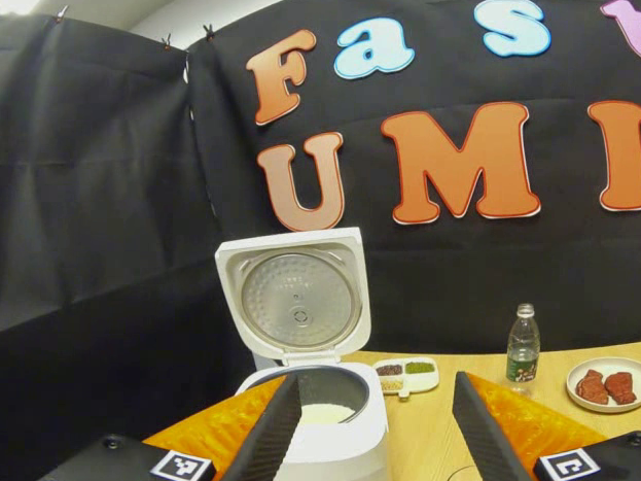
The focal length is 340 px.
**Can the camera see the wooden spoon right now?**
no

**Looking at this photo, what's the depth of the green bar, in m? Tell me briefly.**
I'd need a view that shows the green bar, and this one doesn't.

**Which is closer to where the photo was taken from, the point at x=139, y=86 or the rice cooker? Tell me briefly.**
The rice cooker is closest.

